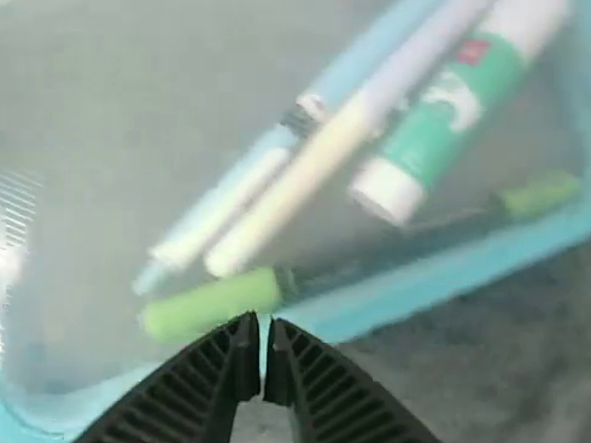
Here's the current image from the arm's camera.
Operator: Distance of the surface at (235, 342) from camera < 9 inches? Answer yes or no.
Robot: Yes
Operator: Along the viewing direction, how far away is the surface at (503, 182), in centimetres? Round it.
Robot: Approx. 18 centimetres
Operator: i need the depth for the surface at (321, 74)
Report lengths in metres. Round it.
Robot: Approx. 0.18 metres
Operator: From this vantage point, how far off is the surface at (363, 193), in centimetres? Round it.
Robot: Approx. 17 centimetres
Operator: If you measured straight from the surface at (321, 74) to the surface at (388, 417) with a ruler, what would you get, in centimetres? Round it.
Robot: Approx. 12 centimetres
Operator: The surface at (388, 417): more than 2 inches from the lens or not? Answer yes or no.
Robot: Yes
